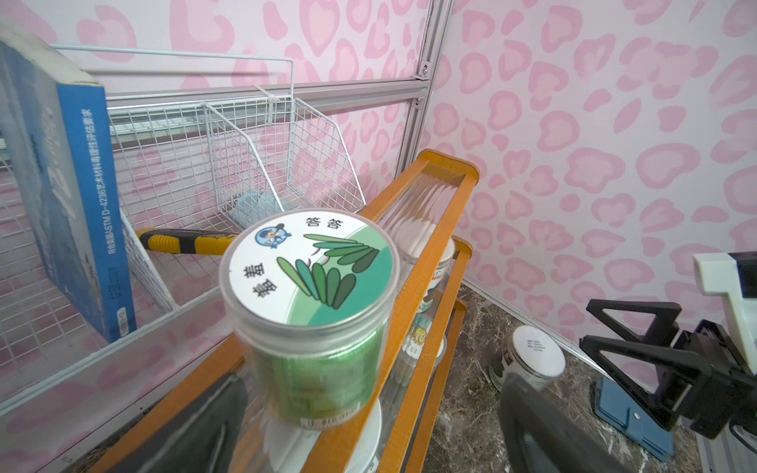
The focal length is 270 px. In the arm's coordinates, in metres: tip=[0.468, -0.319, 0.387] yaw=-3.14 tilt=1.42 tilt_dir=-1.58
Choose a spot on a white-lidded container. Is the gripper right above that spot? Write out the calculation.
White-lidded container: pixel (532, 358)
Where the gripper would land: (355, 464)
Offset right in the picture ≈ 0.290 m
Offset up in the picture ≈ 0.191 m
Picture right, in the arm's axes = (cos(yaw), sin(yaw)) = (cos(-3.14), sin(-3.14)) = (-1.000, -0.002)
Picture up, in the arm's axes = (-sin(yaw), cos(yaw)) = (0.002, -1.000)
Move = offset right × picture right + offset up × picture up = 0.290 × (-1.000, -0.002) + 0.191 × (0.002, -1.000) = (-0.290, -0.192) m
Target = tip + move = (0.468, -0.319) + (-0.290, -0.192) = (0.178, -0.511) m
Length of the move = √((-0.290)² + (-0.192)²) = 0.348 m
Lined up (within 0.02 m)? 0.348 ≥ 0.02, so no
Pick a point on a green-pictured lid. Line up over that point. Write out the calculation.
Green-pictured lid: pixel (311, 263)
Where the gripper would land: (355, 464)
Offset right in the picture ≈ -0.029 m
Offset up in the picture ≈ 0.044 m
Picture right, in the arm's axes = (cos(yaw), sin(yaw)) = (cos(-3.14), sin(-3.14)) = (-1.000, -0.002)
Picture up, in the arm's axes = (-sin(yaw), cos(yaw)) = (0.002, -1.000)
Move = offset right × picture right + offset up × picture up = -0.029 × (-1.000, -0.002) + 0.044 × (0.002, -1.000) = (0.029, -0.044) m
Target = tip + move = (0.468, -0.319) + (0.029, -0.044) = (0.497, -0.363) m
Length of the move = √(0.029² + (-0.044)²) = 0.053 m
Already lined up (within 0.02 m)? 0.053 ≥ 0.02, so no
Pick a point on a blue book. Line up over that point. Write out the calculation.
Blue book: pixel (64, 150)
Where the gripper would land: (355, 464)
Offset right in the picture ≈ -0.161 m
Offset up in the picture ≈ 0.085 m
Picture right, in the arm's axes = (cos(yaw), sin(yaw)) = (cos(-3.14), sin(-3.14)) = (-1.000, -0.002)
Picture up, in the arm's axes = (-sin(yaw), cos(yaw)) = (0.002, -1.000)
Move = offset right × picture right + offset up × picture up = -0.161 × (-1.000, -0.002) + 0.085 × (0.002, -1.000) = (0.161, -0.085) m
Target = tip + move = (0.468, -0.319) + (0.161, -0.085) = (0.629, -0.404) m
Length of the move = √(0.161² + (-0.085)²) = 0.182 m
Already lined up (within 0.02 m)? 0.182 ≥ 0.02, so no
